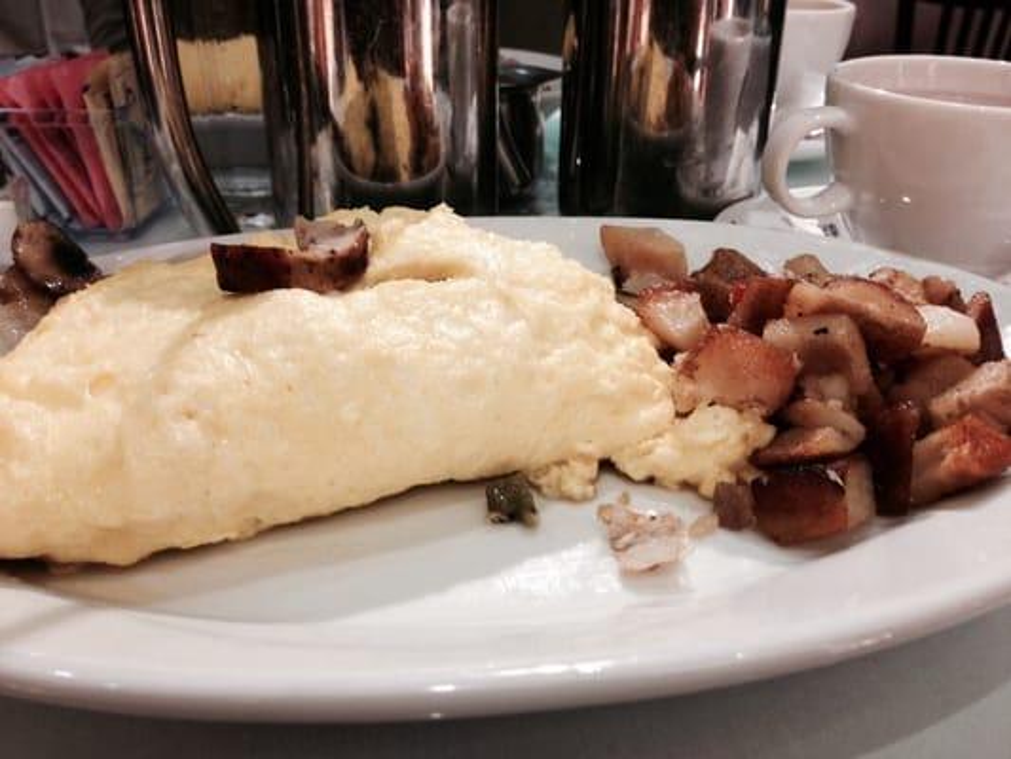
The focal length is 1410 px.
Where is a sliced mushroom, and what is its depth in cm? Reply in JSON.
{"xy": [294, 264], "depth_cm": 37.0}
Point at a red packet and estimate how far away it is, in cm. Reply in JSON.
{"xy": [82, 129], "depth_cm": 50.4}
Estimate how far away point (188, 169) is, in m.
0.477
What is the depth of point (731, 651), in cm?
29.5
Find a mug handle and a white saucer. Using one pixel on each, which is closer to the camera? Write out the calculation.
Mug handle: pixel (786, 150), depth ≈ 49.4 cm
White saucer: pixel (782, 219), depth ≈ 54.7 cm
Comparison: 49.4 < 54.7
Closer to the camera: mug handle
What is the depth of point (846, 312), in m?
0.372
